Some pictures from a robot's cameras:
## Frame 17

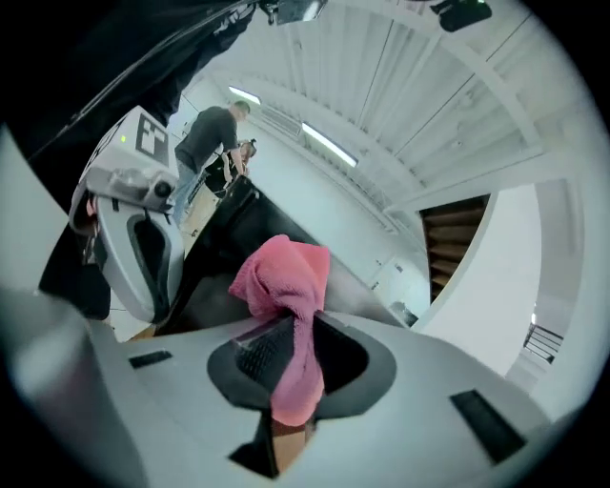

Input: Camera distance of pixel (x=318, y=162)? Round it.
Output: 3.2 meters
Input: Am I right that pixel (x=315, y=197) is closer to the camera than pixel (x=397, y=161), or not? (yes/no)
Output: no
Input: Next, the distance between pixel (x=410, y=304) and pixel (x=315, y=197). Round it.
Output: 4.0 meters
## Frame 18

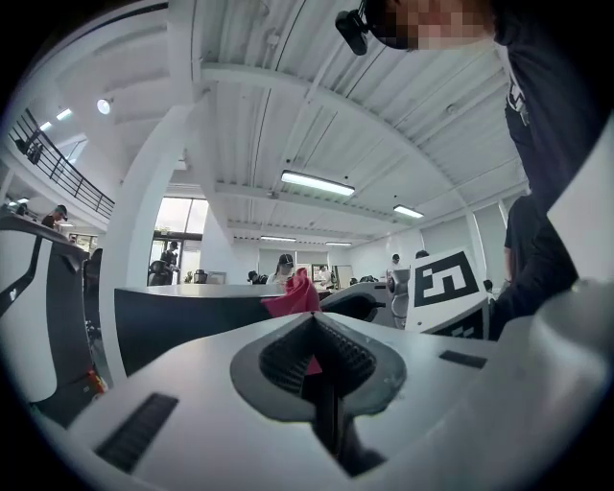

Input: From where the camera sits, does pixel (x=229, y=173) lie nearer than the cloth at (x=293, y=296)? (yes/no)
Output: no
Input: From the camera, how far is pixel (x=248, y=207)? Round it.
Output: 3.3 meters
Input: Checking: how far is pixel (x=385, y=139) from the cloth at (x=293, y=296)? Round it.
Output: 2.2 meters
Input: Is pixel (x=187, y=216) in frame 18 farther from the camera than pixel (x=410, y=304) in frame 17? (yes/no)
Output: yes
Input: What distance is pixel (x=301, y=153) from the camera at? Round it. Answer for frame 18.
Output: 1.9 meters
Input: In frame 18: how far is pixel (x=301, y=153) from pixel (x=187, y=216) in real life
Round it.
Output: 6.0 meters
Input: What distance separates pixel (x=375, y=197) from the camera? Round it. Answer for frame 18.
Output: 3.1 meters
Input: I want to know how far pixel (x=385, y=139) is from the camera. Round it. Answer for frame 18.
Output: 1.6 meters
